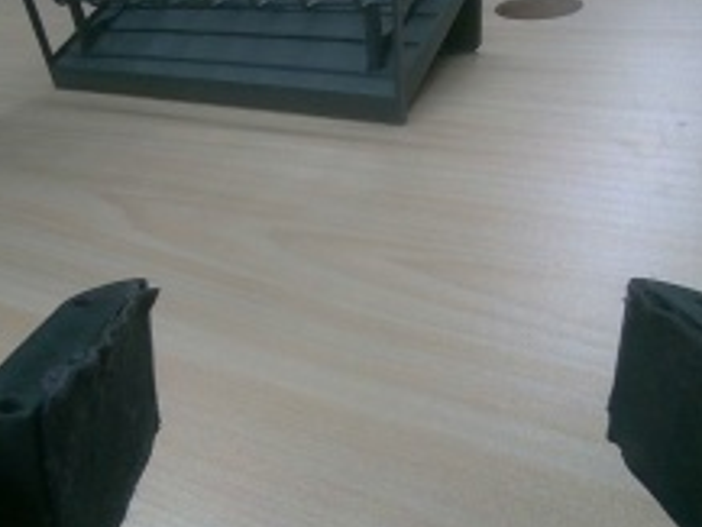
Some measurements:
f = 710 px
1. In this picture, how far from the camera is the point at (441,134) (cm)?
29.9 cm
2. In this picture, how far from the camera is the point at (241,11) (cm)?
37.4 cm
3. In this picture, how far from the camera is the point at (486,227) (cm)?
23.9 cm
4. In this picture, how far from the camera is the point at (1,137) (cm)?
34.9 cm
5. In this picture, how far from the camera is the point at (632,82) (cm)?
32.2 cm
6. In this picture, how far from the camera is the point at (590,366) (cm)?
18.4 cm
